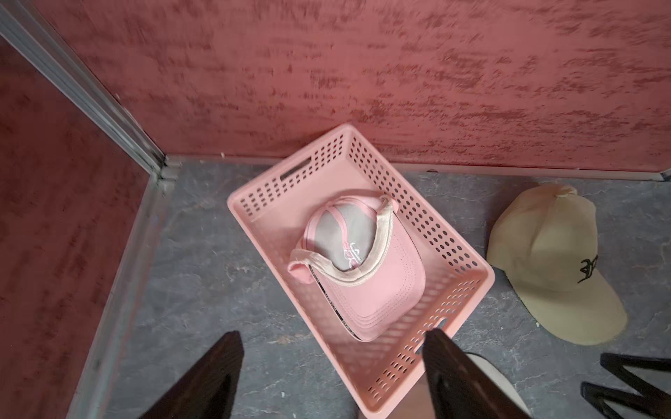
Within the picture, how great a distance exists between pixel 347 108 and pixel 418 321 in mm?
350

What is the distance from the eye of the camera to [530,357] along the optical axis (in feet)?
1.24

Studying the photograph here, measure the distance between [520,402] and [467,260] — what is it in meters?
0.21

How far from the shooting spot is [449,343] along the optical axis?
8.2 centimetres

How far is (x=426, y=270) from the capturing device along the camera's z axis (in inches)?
16.39

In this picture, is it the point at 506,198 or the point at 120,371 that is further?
the point at 506,198

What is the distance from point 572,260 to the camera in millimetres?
370

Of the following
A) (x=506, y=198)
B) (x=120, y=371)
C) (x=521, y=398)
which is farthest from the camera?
(x=506, y=198)

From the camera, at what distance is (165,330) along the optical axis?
356mm

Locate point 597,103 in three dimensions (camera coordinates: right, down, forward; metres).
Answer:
(0.450, -0.166, 0.399)

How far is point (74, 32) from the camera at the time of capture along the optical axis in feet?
0.97

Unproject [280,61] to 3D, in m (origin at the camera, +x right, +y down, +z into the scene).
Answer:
(-0.073, -0.192, 0.329)

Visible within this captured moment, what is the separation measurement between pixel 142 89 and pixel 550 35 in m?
0.58

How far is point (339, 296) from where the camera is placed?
338 mm

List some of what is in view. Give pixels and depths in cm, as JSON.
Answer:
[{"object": "pink basket", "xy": [487, 276], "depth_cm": 34.1}, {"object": "tan cap", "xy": [544, 261], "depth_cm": 37.7}]

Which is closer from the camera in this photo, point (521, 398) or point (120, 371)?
point (120, 371)

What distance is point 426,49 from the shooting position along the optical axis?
0.32m

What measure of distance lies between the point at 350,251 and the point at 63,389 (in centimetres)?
45.6
